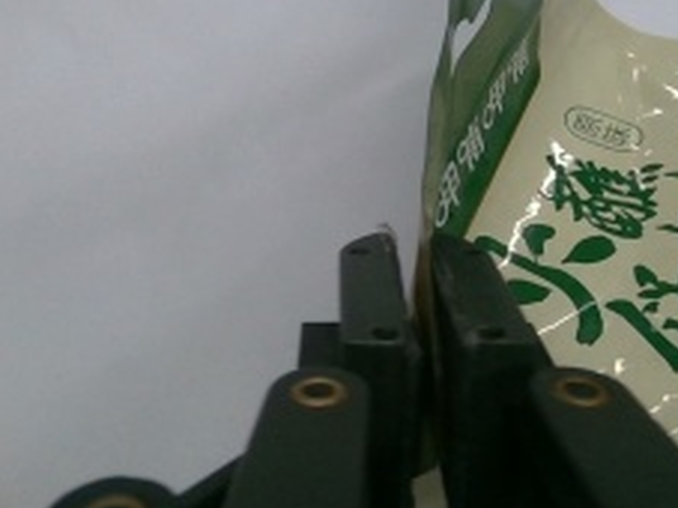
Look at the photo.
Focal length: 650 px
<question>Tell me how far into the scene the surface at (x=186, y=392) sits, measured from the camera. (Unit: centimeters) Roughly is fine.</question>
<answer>Approx. 12 centimeters</answer>
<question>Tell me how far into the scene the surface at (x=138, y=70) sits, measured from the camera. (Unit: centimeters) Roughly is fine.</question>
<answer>Approx. 16 centimeters</answer>
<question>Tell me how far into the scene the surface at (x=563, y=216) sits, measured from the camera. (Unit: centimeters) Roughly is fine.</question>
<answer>Approx. 14 centimeters</answer>
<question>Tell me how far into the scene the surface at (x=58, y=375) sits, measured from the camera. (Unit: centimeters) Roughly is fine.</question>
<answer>Approx. 13 centimeters</answer>
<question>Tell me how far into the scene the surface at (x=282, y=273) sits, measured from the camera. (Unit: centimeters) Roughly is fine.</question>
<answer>Approx. 13 centimeters</answer>
